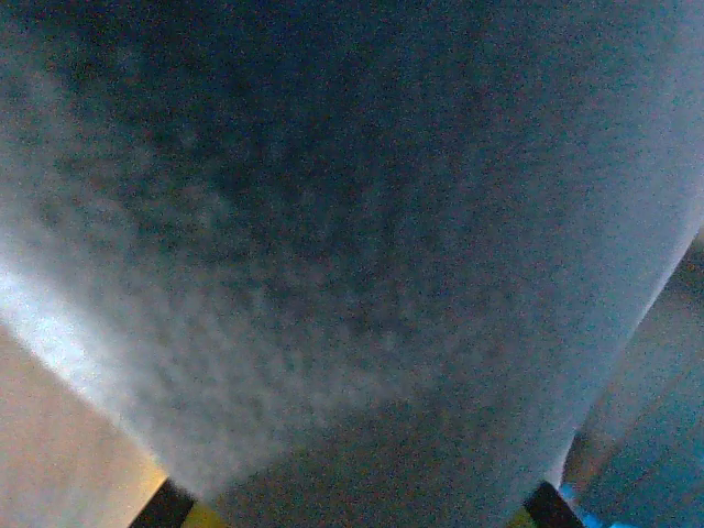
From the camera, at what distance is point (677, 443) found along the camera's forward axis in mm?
398

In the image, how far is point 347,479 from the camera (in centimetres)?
5.9

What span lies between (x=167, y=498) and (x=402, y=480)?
31 mm

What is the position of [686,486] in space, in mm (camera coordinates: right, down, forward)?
(322, 214, 408)

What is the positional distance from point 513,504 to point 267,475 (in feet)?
0.104

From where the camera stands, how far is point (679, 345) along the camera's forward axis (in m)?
0.362

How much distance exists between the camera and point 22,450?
0.047m

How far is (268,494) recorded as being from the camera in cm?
5.6

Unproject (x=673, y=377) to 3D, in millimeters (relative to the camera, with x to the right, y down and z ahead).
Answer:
(286, 102, 377)

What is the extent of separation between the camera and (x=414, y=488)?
0.187 feet

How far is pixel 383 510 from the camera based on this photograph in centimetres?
5.5

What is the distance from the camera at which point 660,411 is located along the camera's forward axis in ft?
1.306

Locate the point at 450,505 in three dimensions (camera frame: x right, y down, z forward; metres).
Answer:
(0.013, 0.032, 0.057)

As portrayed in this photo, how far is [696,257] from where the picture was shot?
1.075 feet

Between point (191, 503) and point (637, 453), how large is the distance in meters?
0.517

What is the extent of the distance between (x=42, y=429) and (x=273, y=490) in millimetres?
28

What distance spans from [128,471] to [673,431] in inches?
19.27
